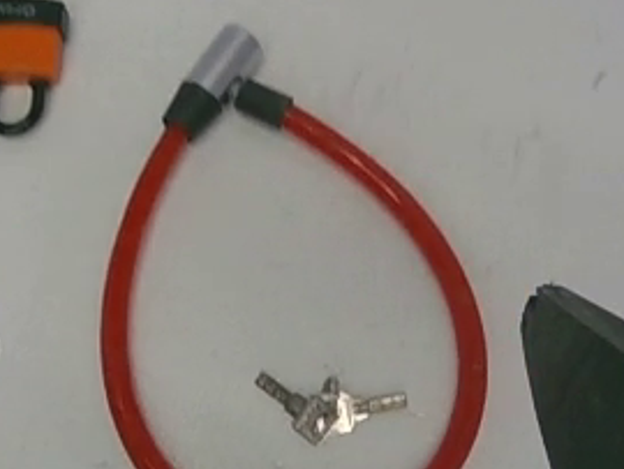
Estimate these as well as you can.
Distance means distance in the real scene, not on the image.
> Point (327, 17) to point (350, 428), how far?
21.4cm.
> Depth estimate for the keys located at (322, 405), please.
40.0cm.
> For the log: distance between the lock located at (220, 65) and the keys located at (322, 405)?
16.9cm.
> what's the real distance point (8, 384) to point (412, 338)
18.3cm.
